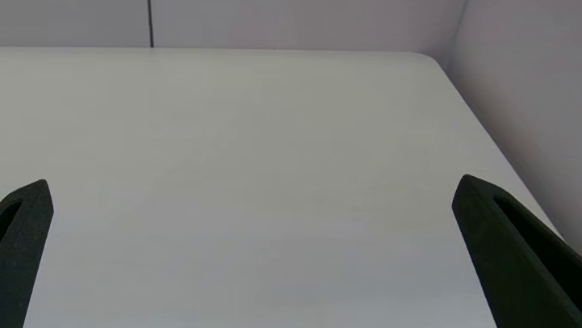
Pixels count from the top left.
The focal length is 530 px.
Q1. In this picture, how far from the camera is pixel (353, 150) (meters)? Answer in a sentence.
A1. In this image, the depth of pixel (353, 150) is roughly 0.577 m.

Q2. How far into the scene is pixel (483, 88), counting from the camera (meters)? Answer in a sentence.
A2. The distance between the lens and pixel (483, 88) is 0.710 m.

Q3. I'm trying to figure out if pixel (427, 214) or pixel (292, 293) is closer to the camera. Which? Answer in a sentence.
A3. Of the two, pixel (427, 214) and pixel (292, 293), the one nearest the camera is pixel (292, 293).

